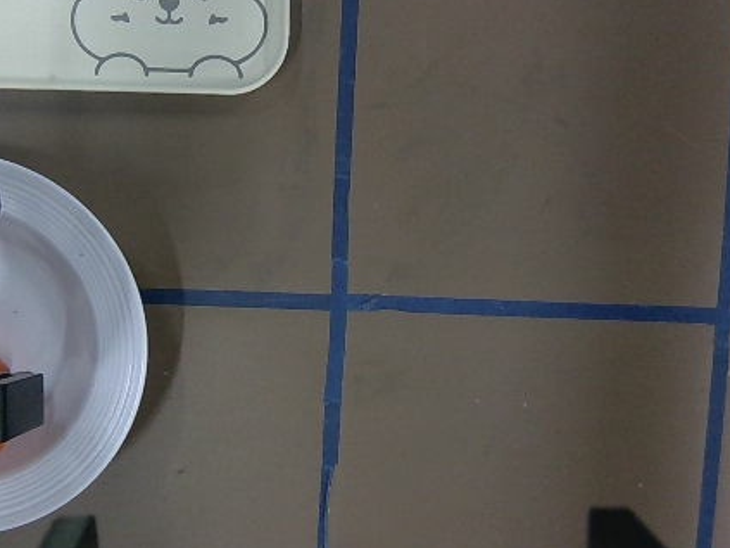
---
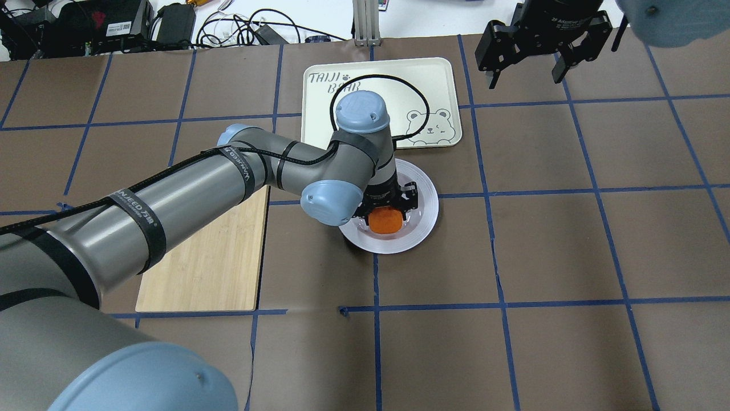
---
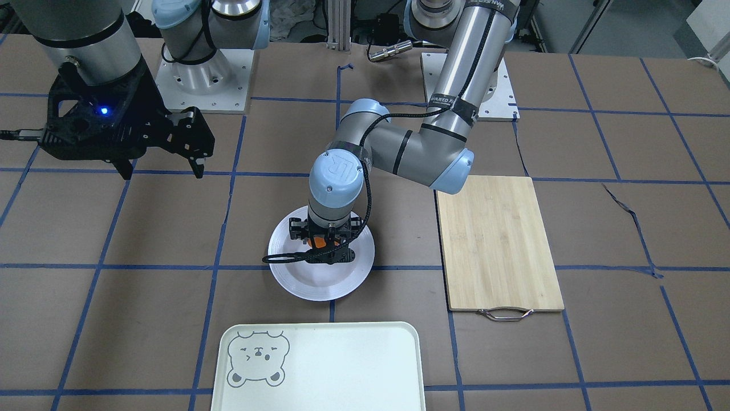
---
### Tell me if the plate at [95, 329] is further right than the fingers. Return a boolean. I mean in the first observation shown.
false

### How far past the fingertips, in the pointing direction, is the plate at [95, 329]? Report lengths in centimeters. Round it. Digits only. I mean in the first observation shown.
31

